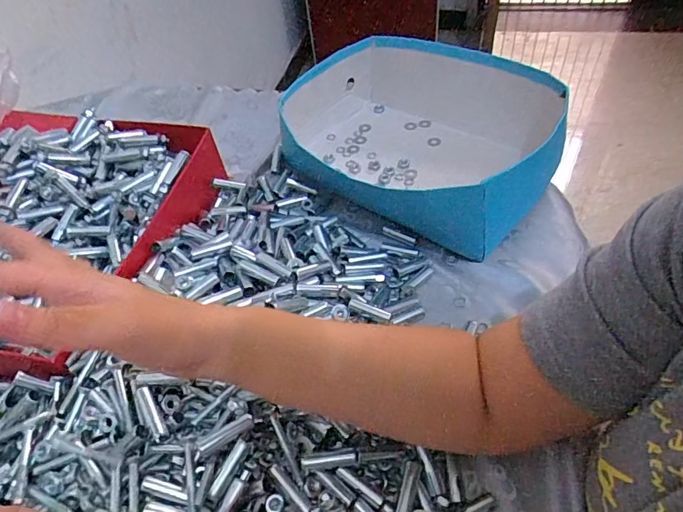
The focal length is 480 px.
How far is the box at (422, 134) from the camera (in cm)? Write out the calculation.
Endpoints: (298, 77), (541, 196)
Physical span ≈ 31.8 cm
Span in pixels = √((541 − 298)² + (196 − 77)²) = 271 px
Distance from the camera = focal length × physical span / span in pixels = 480 × 31.8 / 271 = 56.3 cm
